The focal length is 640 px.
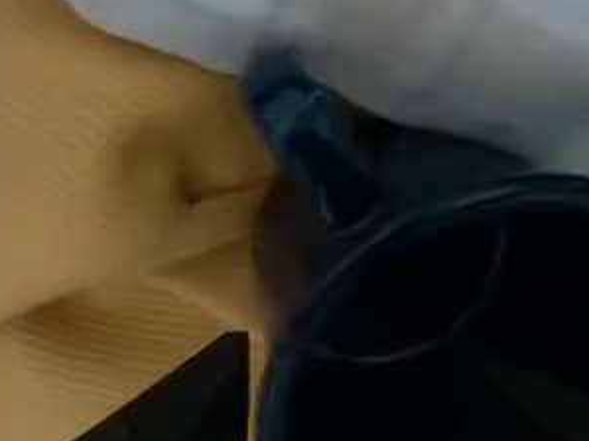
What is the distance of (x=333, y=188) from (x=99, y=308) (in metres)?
0.108

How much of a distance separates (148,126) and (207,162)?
0.020 metres

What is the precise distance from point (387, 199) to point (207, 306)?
89mm

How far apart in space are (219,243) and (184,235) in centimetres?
1.2

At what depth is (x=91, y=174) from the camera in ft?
0.539

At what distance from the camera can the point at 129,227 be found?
17.2cm

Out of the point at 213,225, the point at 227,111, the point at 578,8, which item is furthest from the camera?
the point at 213,225

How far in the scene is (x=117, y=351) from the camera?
0.678 ft

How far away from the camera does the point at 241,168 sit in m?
0.180

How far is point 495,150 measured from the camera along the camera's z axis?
16.1cm

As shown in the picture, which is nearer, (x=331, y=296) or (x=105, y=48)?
(x=331, y=296)

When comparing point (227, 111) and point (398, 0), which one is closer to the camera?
point (398, 0)

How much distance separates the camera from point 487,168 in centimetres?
14.2

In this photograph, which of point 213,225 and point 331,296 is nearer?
point 331,296

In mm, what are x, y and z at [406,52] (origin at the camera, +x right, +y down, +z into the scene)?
(25, -37, 144)

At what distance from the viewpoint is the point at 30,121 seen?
162 mm

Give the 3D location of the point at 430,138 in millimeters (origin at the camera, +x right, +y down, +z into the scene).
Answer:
(35, -21, 165)

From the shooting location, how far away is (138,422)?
70mm

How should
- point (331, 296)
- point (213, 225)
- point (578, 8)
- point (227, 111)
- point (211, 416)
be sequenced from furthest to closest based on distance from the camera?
point (213, 225)
point (227, 111)
point (578, 8)
point (331, 296)
point (211, 416)

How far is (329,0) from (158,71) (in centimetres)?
4.8

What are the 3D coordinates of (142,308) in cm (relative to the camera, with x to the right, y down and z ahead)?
(-4.9, 2.8, 20.5)

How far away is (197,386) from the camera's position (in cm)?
8.0

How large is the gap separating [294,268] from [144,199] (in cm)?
5.3
